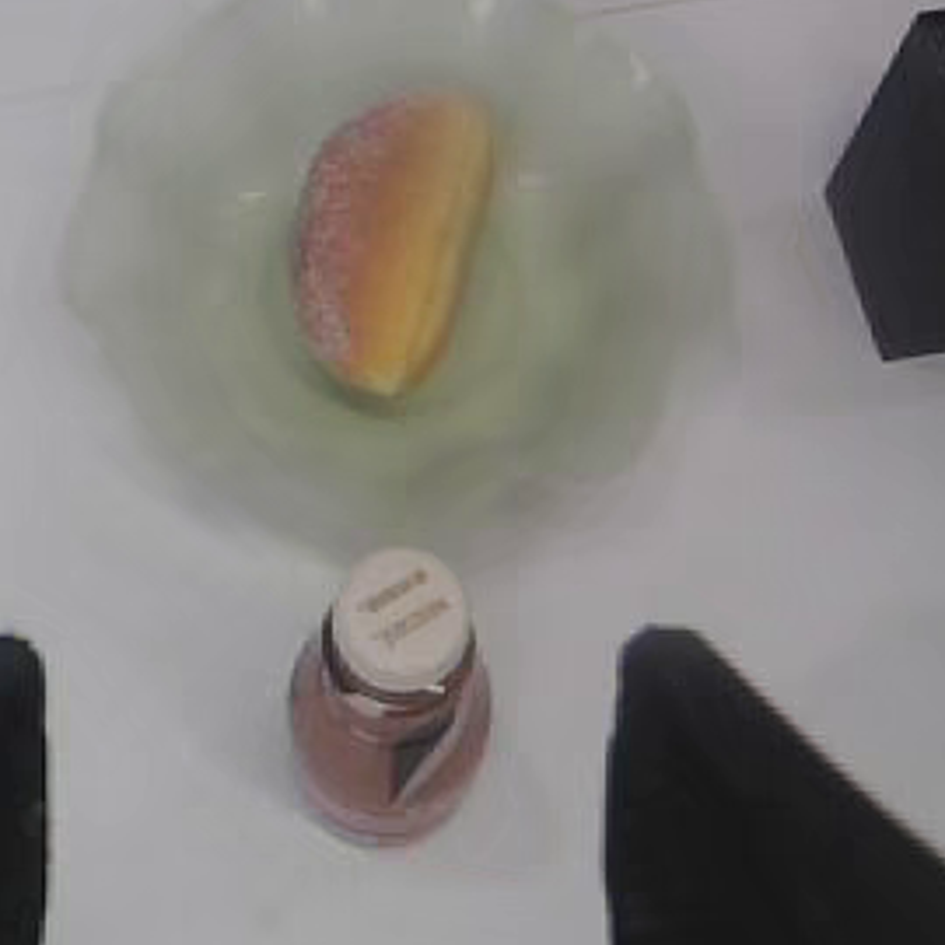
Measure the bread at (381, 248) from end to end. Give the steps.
Physical size ≈ 10.5 cm
Edges: (345, 381), (423, 94)
Size in pixels = sqrt((423 - 345)^2 + (381 - 94)^2) = 297 px
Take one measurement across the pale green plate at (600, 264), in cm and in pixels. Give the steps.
Physical size ≈ 21.3 cm
Edges: (138, 411), (666, 87)
Size in pixels = sqrt((666 - 138)^2 + (411 - 87)^2) = 619 px
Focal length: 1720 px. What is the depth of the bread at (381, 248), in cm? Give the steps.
Distance = focal length * physical size / size in pixels = 1720 * 10.5 / 297 = 60.8 cm
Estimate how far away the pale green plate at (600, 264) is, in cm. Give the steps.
Distance = focal length * physical size / size in pixels = 1720 * 21.3 / 619 = 59.2 cm
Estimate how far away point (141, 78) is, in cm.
59.5
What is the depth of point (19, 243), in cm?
63.0
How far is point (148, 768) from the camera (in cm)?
54.3
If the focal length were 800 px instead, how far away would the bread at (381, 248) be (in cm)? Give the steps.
Distance = focal length * physical size / size in pixels = 800 * 10.5 / 297 = 28.3 cm
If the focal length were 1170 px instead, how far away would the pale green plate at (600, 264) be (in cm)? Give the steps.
Distance = focal length * physical size / size in pixels = 1170 * 21.3 / 619 = 40.3 cm
